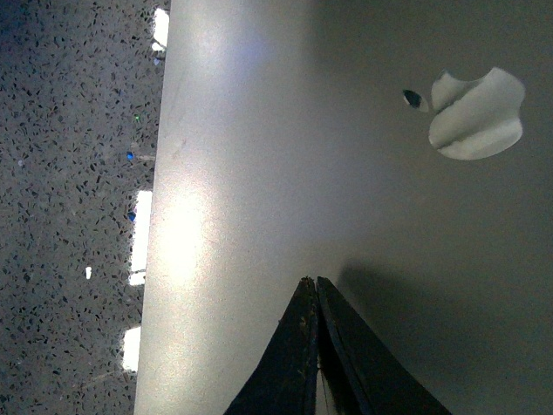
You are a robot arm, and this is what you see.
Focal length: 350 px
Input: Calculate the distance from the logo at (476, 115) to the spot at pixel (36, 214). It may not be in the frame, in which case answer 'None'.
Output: ~17.9 centimeters.
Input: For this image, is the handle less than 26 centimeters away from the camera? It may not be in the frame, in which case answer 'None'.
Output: None
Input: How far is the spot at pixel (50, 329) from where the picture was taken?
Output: ~15.3 centimeters.
